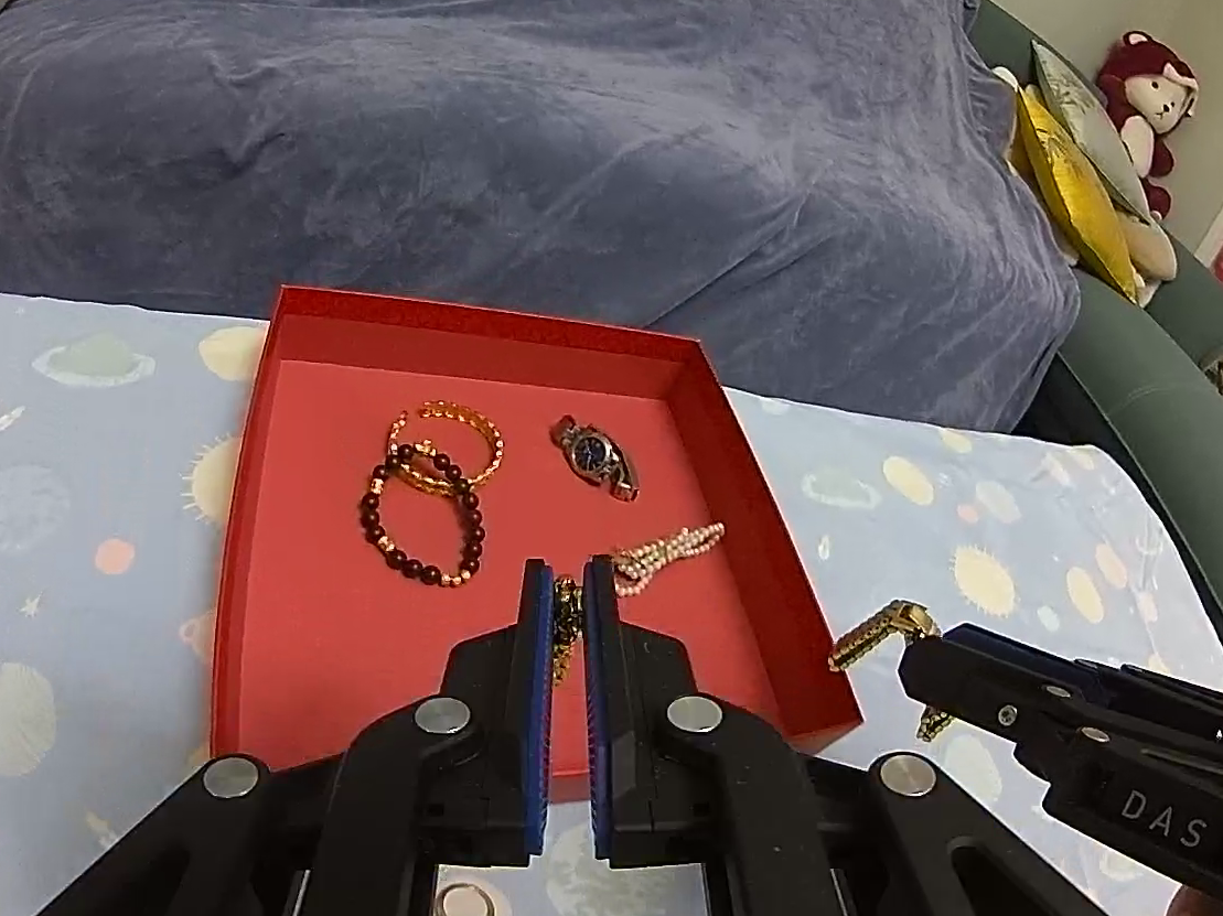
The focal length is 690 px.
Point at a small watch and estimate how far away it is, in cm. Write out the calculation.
Location: (598, 461)
Edge pixels: (556, 424), (637, 492)
Apparent size = √((637 − 556)² + (492 − 424)²) = 106 px
Real size ≈ 5.7 cm
Distance = focal length × real size / apparent size = 690 × 5.7 / 106 = 37.1 cm
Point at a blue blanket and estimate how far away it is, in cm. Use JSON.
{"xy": [432, 28], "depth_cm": 84.9}
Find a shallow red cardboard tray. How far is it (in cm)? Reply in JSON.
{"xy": [328, 639], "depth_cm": 25.1}
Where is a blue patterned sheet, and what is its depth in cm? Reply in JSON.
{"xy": [40, 475], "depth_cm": 24.8}
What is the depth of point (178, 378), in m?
0.318
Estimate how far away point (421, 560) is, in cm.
29.3
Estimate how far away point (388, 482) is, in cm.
31.8
